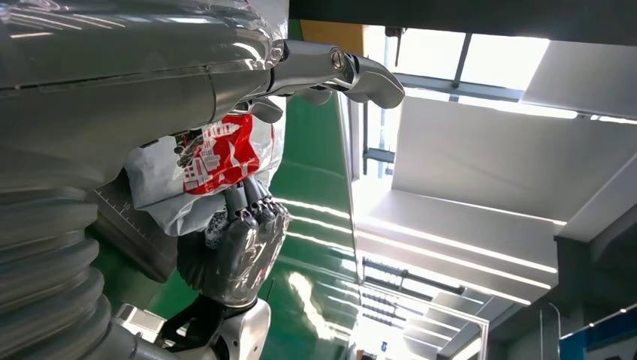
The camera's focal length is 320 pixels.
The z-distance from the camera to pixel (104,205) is 10 inches.
